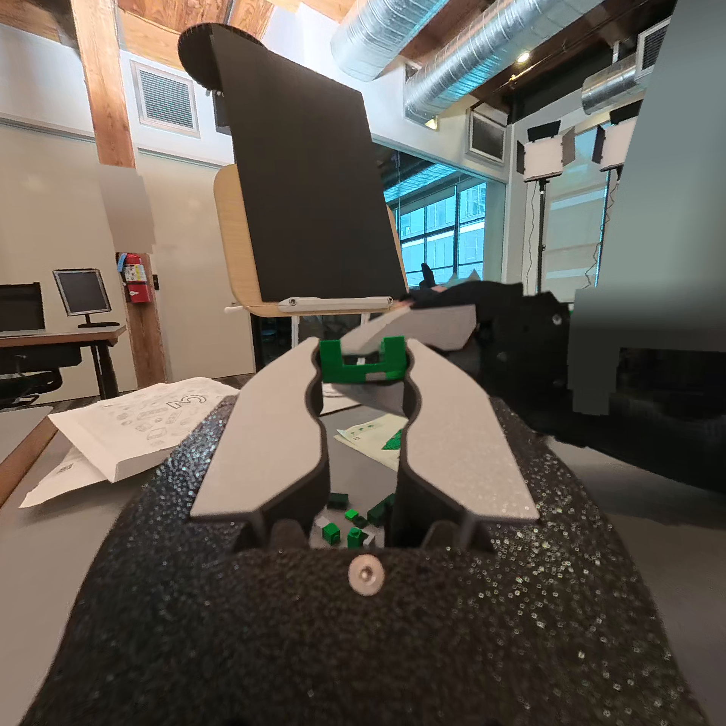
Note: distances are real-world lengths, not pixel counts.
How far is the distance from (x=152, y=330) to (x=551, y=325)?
2483 millimetres

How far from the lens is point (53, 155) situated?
8.644ft

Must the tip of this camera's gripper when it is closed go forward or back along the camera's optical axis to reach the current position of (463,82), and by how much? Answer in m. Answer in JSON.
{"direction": "forward", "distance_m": 2.561}

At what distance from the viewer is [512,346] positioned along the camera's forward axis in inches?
7.30

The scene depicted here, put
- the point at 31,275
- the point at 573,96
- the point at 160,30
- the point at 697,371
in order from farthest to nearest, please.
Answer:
1. the point at 573,96
2. the point at 160,30
3. the point at 31,275
4. the point at 697,371

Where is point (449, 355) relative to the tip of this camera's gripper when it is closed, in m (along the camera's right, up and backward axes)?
(0.052, -0.004, -0.042)

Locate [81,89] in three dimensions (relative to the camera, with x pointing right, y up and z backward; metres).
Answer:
(-2.452, 2.387, -2.657)

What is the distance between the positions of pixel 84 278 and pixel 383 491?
9.548 feet

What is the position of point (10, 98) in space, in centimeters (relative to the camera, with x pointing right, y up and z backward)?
(-283.0, 211.8, -244.2)

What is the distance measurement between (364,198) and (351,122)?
16.0cm

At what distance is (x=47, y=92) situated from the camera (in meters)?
2.55

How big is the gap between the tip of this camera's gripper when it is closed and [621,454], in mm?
203

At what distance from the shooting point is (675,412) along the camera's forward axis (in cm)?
11.7

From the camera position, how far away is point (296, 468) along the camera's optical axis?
0.234 ft

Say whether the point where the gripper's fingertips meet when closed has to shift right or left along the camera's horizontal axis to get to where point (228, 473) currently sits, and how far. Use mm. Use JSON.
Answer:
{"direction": "left", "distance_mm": 31}

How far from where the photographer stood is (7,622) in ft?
0.53

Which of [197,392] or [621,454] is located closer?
[621,454]

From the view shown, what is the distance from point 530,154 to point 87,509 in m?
2.52

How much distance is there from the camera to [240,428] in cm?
8.2

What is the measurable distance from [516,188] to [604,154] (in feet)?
8.64

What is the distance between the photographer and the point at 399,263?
0.60 m

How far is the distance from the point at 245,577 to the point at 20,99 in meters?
4.27

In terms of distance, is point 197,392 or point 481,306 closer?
point 481,306

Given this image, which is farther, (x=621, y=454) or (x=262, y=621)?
(x=621, y=454)

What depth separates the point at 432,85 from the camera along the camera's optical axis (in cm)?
278.8

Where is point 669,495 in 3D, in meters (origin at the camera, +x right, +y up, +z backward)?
(0.250, -0.108, -0.248)

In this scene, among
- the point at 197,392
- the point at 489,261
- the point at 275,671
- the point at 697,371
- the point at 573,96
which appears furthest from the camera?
the point at 489,261
